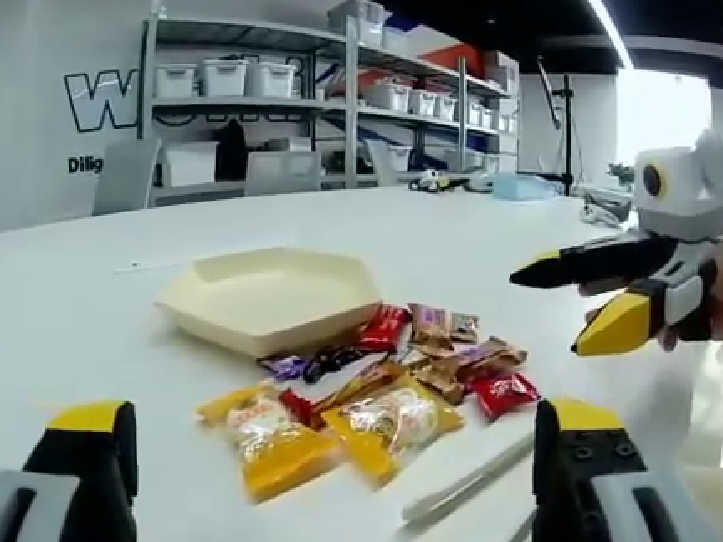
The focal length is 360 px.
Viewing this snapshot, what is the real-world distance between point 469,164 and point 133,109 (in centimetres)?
336.0

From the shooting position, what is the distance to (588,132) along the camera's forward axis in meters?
4.090

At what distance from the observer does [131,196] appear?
1.245 m

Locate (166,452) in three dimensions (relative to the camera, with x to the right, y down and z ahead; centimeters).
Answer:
(-10.3, 10.2, 15.3)

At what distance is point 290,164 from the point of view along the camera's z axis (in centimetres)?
197.7

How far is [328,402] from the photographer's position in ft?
0.634

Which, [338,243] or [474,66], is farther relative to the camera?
[474,66]

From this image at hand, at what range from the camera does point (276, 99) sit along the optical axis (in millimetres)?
2053

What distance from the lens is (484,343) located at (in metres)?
0.269

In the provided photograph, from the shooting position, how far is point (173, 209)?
34.43 inches

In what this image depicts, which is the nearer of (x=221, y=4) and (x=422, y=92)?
(x=221, y=4)

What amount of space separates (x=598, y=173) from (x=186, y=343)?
5.369 m

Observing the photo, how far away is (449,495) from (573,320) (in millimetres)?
254

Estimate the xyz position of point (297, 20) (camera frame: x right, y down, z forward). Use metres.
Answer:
(-0.534, -2.235, 2.549)

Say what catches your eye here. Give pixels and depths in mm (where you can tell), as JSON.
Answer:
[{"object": "cream hexagonal tray", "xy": [270, 298], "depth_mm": 352}, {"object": "round white table", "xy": [5, 335]}]

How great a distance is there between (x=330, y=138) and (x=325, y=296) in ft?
9.269

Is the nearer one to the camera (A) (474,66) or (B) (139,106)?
(B) (139,106)

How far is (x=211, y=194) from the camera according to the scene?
2.145 meters
